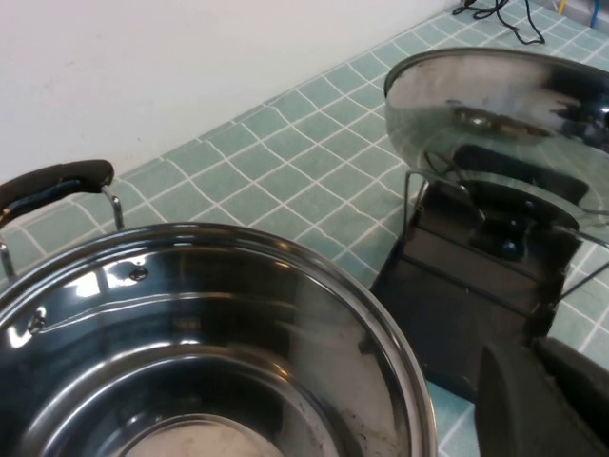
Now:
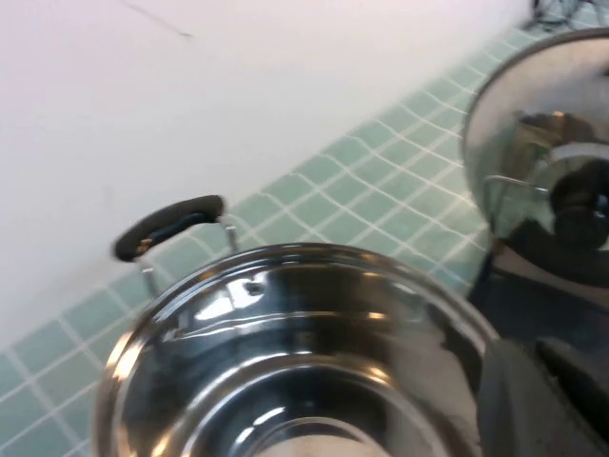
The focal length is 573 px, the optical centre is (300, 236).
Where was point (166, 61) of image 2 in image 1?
out of view
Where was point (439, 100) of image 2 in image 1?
[362, 76]
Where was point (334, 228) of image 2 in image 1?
[241, 203]
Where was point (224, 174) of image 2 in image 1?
[117, 132]
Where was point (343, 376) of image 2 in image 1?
[235, 369]
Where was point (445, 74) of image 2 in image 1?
[371, 50]
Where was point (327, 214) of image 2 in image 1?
[235, 188]
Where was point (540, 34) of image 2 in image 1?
[470, 22]
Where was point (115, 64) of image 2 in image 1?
out of view
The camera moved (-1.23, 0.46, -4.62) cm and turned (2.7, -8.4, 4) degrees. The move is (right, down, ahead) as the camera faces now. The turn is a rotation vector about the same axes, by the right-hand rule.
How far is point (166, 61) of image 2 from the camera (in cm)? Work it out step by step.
In image 1: out of view, so can't triangulate
Depth: about 44.5 cm
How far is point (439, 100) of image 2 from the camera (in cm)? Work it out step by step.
In image 1: (362, 76)
Lens distortion: small
With the camera's turn undone = (362, 76) rotated by (-2.7, 8.4, -4) degrees = (437, 94)
Shift in y = 94 - 100 = -6 px, too small to triangulate
Depth: about 70.3 cm
